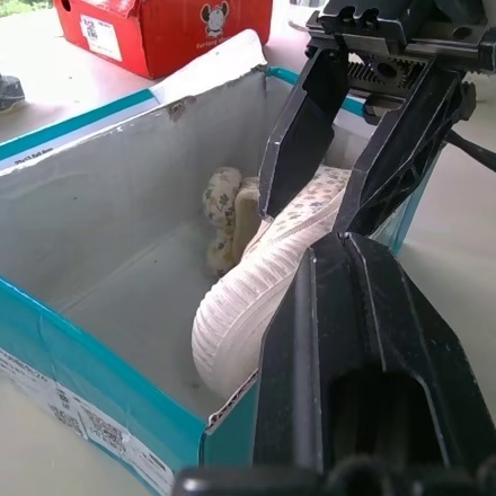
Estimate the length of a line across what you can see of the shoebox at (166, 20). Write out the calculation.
Physical size ≈ 24.2 cm
Opposite edges: (57, 13), (270, 28)
Size in pixels = √((270 − 57)² + (28 − 13)²) = 214 px
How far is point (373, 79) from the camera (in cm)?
17.1
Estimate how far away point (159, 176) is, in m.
0.242
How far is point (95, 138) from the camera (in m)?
0.199
